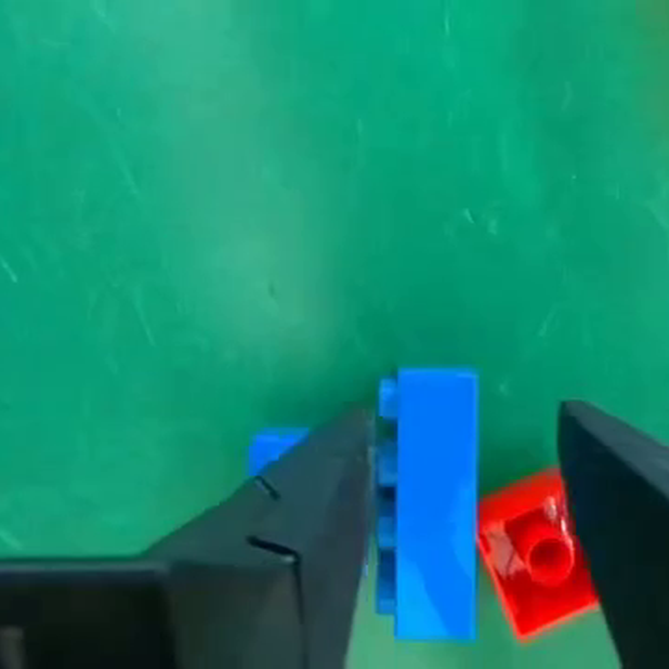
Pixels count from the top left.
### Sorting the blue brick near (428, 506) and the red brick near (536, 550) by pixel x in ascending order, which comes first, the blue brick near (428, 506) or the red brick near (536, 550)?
the blue brick

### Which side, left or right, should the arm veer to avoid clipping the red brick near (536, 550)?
left

